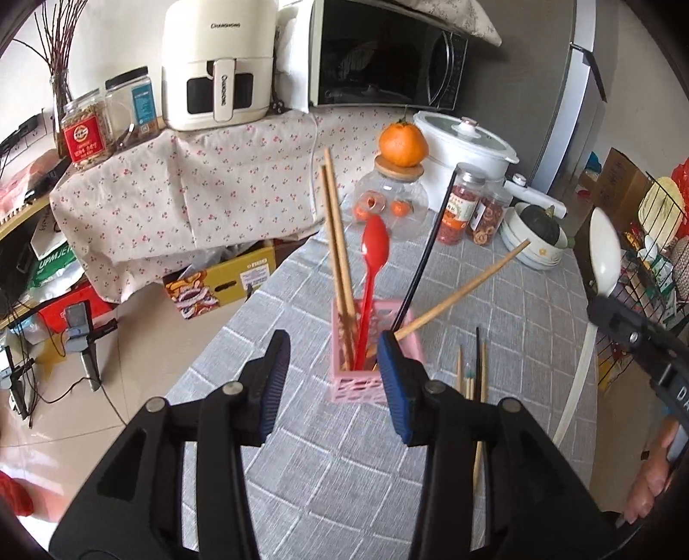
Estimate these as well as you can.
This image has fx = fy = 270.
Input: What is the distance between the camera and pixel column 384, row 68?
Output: It's about 44.5 centimeters away.
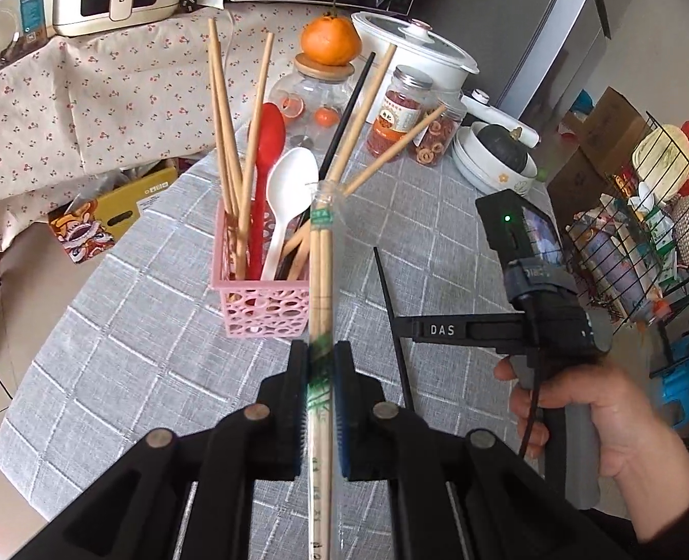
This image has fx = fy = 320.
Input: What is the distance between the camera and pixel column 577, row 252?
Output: It's about 59.3 centimeters away.
